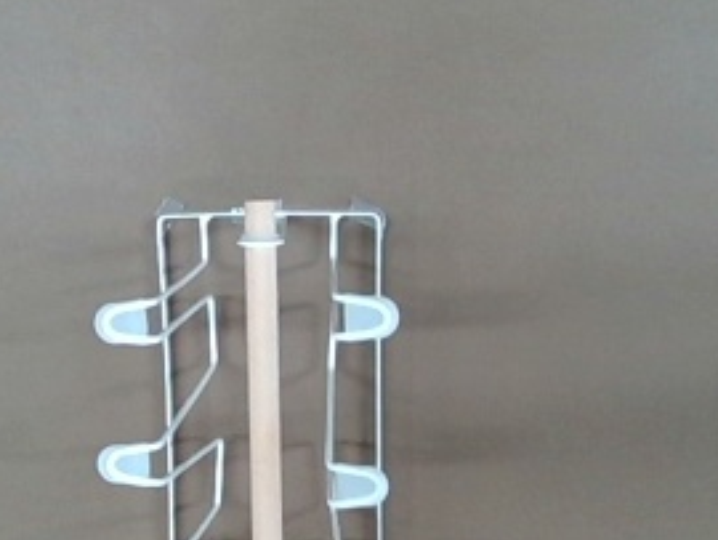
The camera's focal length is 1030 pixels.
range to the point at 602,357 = 63.6 centimetres
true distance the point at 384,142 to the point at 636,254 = 16.6 centimetres
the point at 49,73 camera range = 60.0 centimetres
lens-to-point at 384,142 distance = 61.5 centimetres
